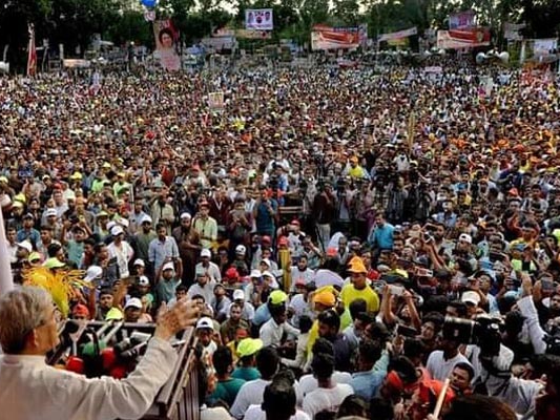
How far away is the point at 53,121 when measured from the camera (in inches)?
728

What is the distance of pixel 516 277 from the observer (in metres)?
5.98

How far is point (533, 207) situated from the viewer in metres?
8.49

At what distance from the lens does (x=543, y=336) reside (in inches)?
180

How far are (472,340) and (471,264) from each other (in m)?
2.16

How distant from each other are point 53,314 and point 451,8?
6030cm

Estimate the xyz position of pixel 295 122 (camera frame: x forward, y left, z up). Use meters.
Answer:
(17.51, -0.42, 2.38)

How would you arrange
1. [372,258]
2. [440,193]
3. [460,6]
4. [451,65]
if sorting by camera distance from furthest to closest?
[460,6] > [451,65] > [440,193] > [372,258]

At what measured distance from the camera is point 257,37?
55381 millimetres

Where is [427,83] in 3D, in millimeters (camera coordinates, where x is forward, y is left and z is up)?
(29660, -6686, 5769)

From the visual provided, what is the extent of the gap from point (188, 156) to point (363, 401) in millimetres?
9422

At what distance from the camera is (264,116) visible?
19.4 m

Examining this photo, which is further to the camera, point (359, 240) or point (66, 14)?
point (66, 14)

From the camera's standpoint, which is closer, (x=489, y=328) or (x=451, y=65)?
(x=489, y=328)

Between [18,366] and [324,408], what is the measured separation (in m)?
2.17

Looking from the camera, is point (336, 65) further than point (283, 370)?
Yes

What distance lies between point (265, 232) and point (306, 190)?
4.24 ft

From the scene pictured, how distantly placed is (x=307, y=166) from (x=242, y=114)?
864 cm

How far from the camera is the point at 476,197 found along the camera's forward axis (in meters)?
9.25

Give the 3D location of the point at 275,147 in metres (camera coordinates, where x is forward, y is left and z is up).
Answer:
(12.98, 0.09, 1.26)

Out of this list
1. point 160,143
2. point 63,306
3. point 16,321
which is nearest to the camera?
point 16,321

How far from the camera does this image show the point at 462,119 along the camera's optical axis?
680 inches

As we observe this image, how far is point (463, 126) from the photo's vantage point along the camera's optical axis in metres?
16.1
